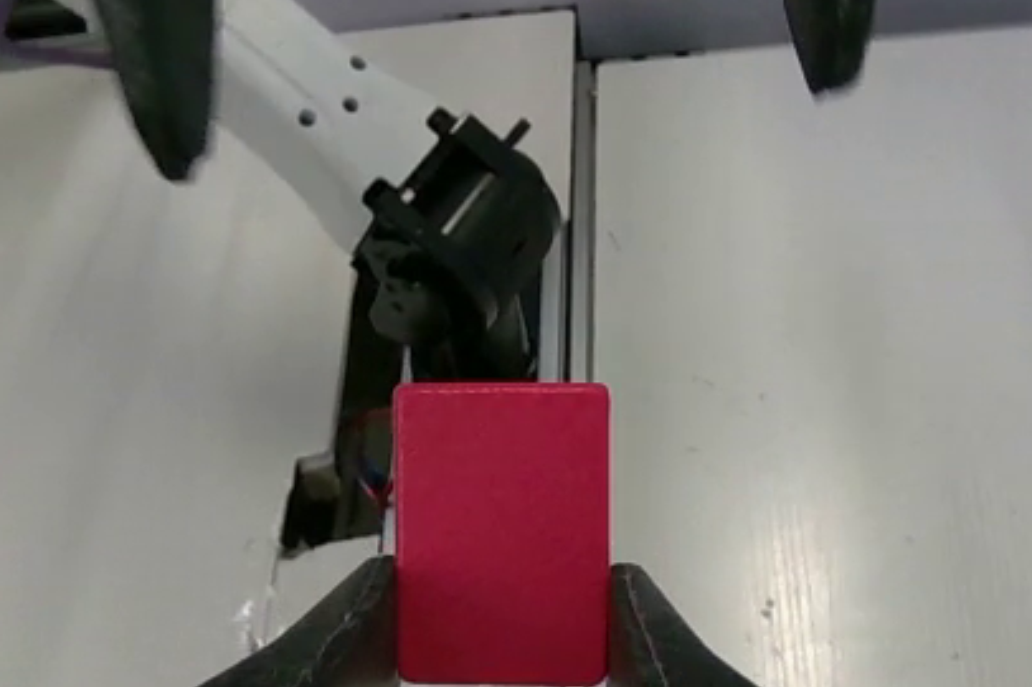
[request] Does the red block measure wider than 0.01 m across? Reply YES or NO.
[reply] YES
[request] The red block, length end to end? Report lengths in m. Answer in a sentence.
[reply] It's 0.04 m long.
